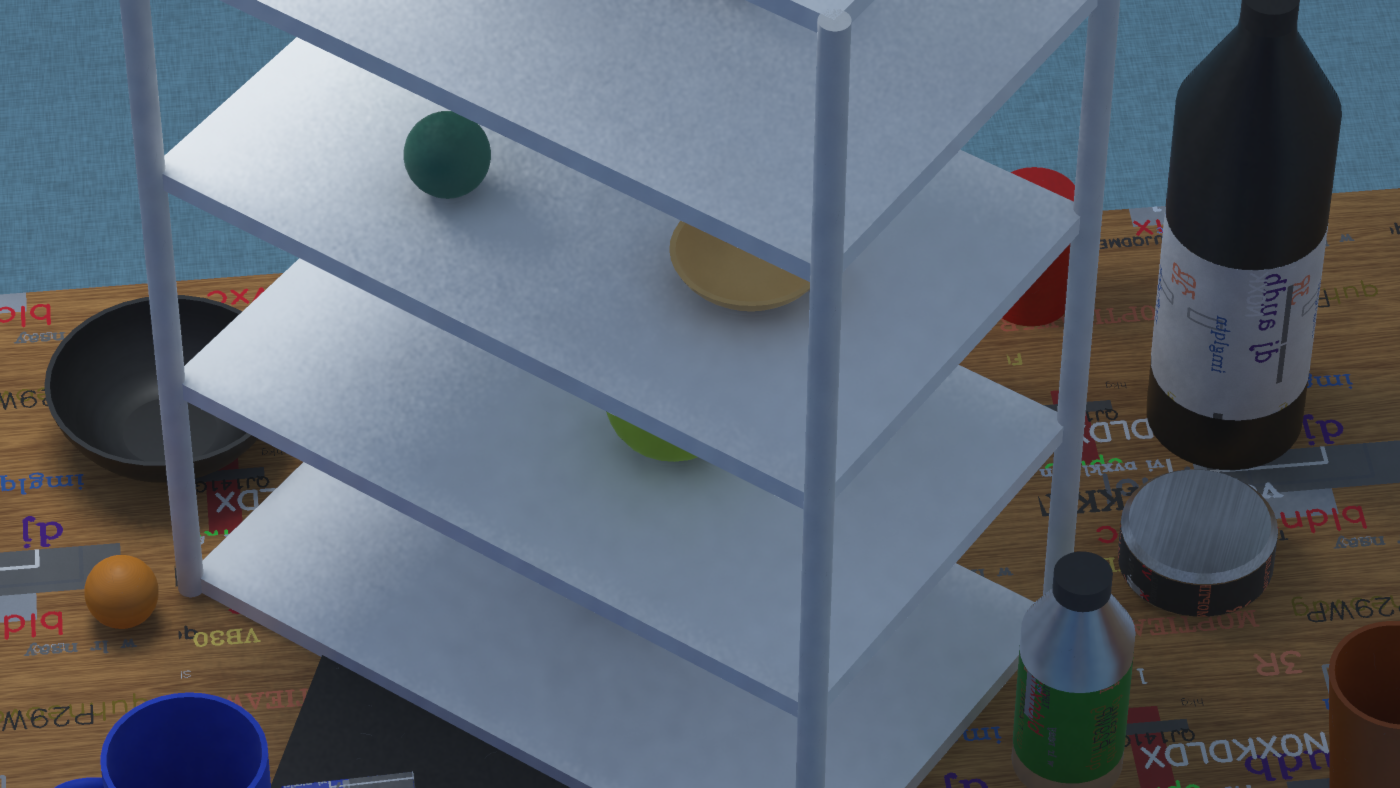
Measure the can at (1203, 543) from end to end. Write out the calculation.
Physical span ≈ 8.4 cm
Edges: (1120, 533), (1275, 553)
Span in pixels = √((1275 - 1120)² + (553 - 533)²) = 156 px
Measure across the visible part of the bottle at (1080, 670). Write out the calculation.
Physical span ≈ 5.8 cm
Edges: (1018, 666), (1131, 675)
Span in pixels = √((1131 - 1018)² + (675 - 666)²) = 113 px
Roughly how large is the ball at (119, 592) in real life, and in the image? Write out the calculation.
Physical span ≈ 3.9 cm
Edges: (84, 592), (158, 592)
Span in pixels = 158 - 84 = 74 px
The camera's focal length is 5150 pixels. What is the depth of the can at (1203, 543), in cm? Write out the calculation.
Depth = focal length · physical span / span in pixels = 5150 · 8.4 / 156 = 277.3 cm
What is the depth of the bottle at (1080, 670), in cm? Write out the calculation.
Depth = focal length · physical span / span in pixels = 5150 · 5.8 / 113 = 264.3 cm
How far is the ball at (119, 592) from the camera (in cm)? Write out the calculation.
Depth = focal length · physical span / span in pixels = 5150 · 3.9 / 74 = 271.4 cm
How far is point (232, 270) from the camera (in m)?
3.90
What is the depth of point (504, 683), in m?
2.73
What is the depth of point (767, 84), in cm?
239.9
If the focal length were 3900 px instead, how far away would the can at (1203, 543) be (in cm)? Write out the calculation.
Depth = focal length · physical span / span in pixels = 3900 · 8.4 / 156 = 210.0 cm
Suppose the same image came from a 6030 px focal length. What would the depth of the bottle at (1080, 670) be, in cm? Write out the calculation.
Depth = focal length · physical span / span in pixels = 6030 · 5.8 / 113 = 309.5 cm
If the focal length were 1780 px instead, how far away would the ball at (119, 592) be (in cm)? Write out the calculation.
Depth = focal length · physical span / span in pixels = 1780 · 3.9 / 74 = 93.8 cm
